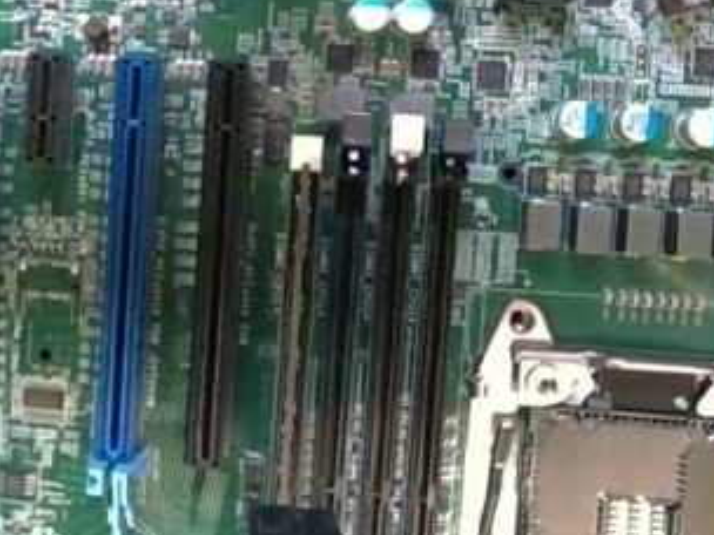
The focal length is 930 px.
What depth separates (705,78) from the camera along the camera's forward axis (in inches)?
8.30

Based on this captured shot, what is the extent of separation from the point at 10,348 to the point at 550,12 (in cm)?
14.5

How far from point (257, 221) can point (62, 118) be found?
50mm

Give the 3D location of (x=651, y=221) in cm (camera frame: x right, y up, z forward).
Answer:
(6.2, 1.0, 20.8)

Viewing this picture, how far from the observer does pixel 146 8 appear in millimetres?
204

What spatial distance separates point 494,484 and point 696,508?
4.4cm

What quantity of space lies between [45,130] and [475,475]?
0.405ft

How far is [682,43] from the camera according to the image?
8.28 inches

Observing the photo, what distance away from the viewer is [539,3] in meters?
0.207

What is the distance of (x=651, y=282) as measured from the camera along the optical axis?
216 mm

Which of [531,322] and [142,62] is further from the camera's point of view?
[531,322]

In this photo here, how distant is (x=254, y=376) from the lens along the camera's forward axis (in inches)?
8.41

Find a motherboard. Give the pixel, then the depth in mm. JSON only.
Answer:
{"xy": [57, 320], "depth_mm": 211}

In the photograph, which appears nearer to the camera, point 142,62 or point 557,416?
point 142,62

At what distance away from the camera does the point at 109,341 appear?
0.201m

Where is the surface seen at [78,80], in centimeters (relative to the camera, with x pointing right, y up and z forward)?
(-6.4, 4.3, 20.5)

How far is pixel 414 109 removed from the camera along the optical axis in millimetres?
202
